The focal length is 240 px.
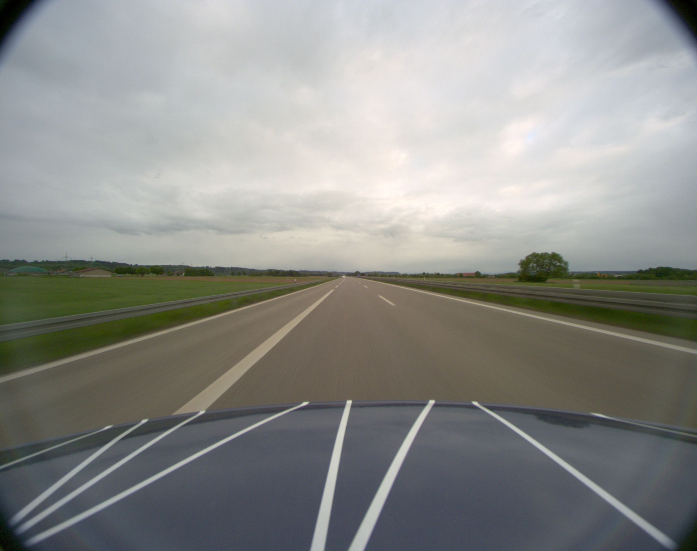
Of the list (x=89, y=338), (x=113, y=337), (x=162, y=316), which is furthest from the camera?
(x=162, y=316)

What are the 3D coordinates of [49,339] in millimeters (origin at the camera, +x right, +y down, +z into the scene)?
(-6442, 1306, 5257)

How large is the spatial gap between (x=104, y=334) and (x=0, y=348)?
1856 mm

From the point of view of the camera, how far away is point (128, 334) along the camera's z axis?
7085 mm

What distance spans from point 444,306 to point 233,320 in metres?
9.79

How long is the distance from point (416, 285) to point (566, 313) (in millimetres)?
19931

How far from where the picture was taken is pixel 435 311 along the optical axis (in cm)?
1069

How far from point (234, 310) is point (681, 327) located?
15702 mm

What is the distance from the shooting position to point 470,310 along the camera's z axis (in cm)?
1074

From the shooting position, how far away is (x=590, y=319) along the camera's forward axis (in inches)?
304

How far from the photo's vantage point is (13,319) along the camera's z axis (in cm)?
1131

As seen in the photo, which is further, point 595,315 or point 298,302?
point 298,302

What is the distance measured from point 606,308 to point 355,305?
9491 millimetres

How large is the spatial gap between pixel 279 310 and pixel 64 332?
719 cm

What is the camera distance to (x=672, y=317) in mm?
5747

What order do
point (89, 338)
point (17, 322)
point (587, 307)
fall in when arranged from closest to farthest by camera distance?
point (89, 338)
point (587, 307)
point (17, 322)

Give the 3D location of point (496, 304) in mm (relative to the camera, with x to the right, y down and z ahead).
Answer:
(7346, 1316, 12253)

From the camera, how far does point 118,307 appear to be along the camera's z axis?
636 inches

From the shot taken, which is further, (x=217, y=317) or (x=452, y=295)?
(x=452, y=295)

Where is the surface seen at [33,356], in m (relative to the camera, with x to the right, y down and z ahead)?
(-6.74, 1.65, 5.21)

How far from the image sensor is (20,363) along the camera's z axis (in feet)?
16.2

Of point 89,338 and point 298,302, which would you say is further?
point 298,302

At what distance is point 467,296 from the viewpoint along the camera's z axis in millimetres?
16050
